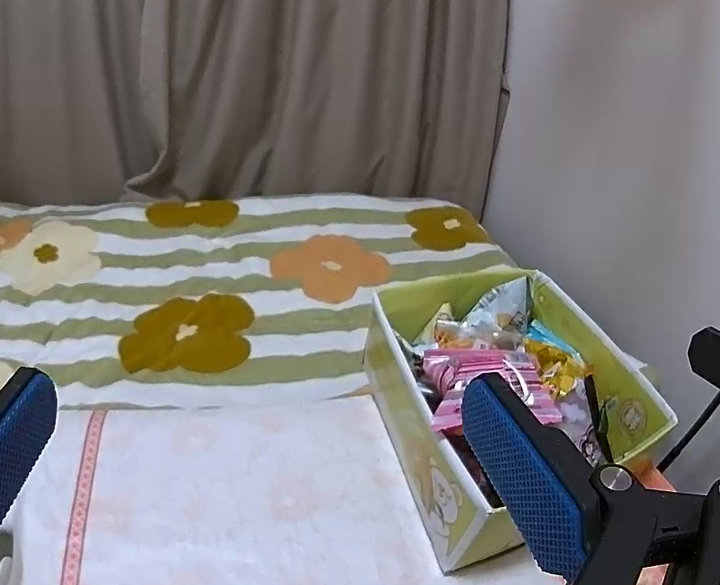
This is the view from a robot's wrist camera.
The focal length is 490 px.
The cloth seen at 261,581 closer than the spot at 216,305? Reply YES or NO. YES
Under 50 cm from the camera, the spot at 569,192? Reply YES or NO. NO
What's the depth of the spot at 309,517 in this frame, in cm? 43.4 cm
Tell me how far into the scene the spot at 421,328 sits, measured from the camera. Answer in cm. 59.8 cm
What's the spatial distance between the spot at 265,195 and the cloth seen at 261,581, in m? 1.255 m
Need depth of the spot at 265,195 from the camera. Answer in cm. 146.8 cm
